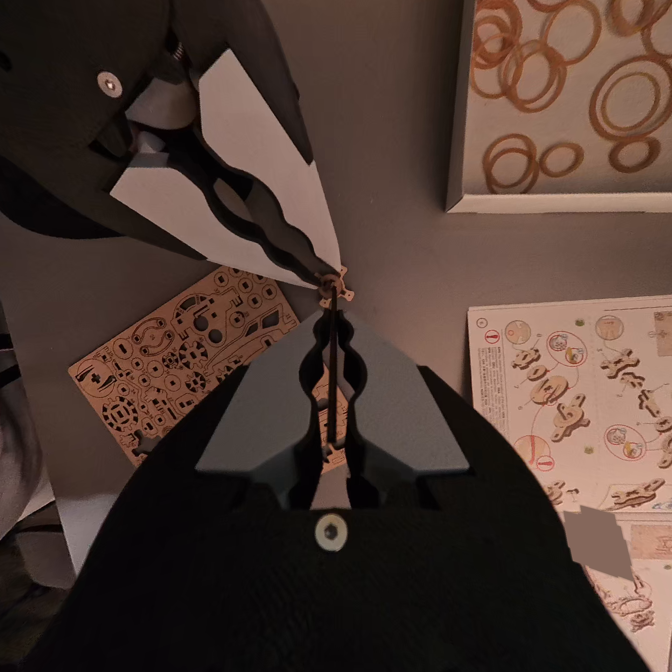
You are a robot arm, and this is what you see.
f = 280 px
<question>How far is pixel x=626, y=153 from me, looking through this camera? Roughly is fine.</question>
<answer>6 inches</answer>
<question>How much distance separates the camera from pixel x=249, y=191? Roughly is fine.</question>
<answer>7 inches</answer>
<question>Could you estimate how far pixel x=615, y=285 is from the camera? Roughly is fine.</question>
<answer>7 inches</answer>
<question>Calculate the distance from the hub near x=335, y=287 to pixel x=529, y=152. Roughly is fine.</question>
<answer>5 inches</answer>
<question>Distance of the thin flat wooden strip near x=332, y=363 from the lens? Roughly is fine.</question>
<answer>5 inches</answer>
<question>Camera-wise, the hub near x=335, y=287 or pixel x=369, y=552, which is closer?</question>
<answer>pixel x=369, y=552</answer>
